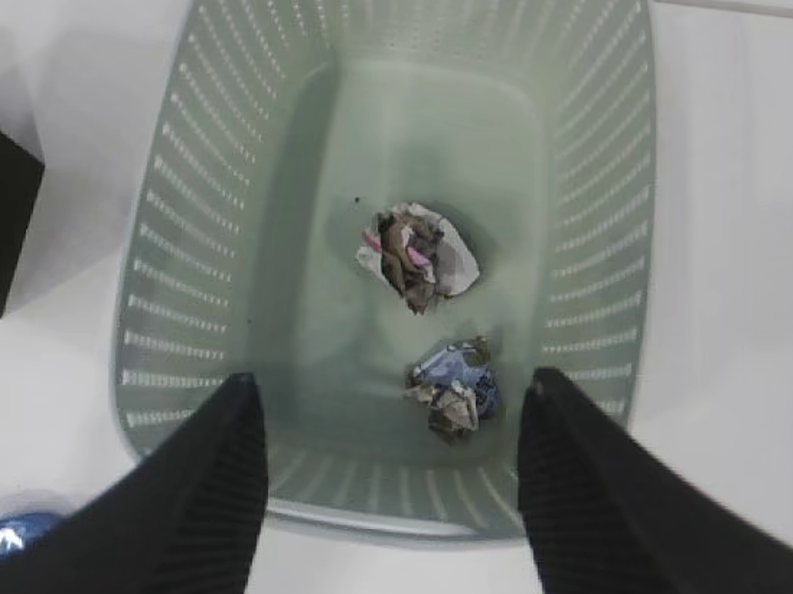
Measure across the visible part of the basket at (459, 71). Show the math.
True size ≈ 15.7 cm
Opposite edges: (140, 199), (649, 245)
Size in pixels = √((649 - 140)² + (245 - 199)²) = 511 px
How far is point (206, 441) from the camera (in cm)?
9.2
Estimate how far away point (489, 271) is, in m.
0.30
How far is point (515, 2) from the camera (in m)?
0.28
